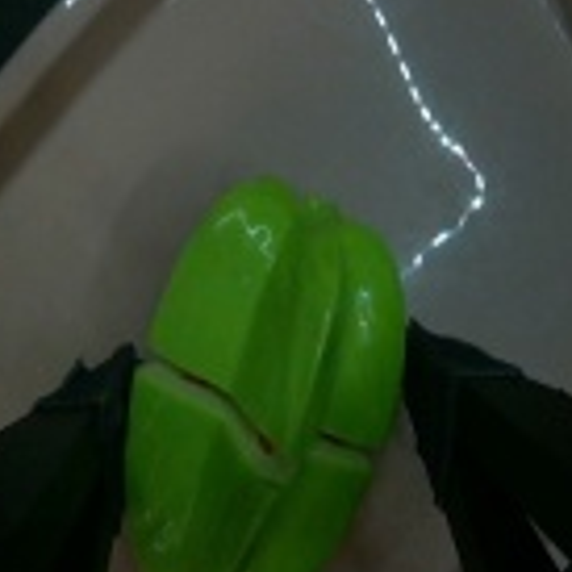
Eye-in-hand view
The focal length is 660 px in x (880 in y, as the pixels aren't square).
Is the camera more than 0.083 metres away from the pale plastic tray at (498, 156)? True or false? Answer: true
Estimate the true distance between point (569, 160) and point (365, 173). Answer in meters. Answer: Point (569, 160) and point (365, 173) sit about 0.055 metres from each other.
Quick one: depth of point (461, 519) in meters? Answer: Along the camera's viewing axis, point (461, 519) is 0.123 metres out.
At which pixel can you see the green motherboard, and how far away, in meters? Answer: I can't spot any green motherboard.
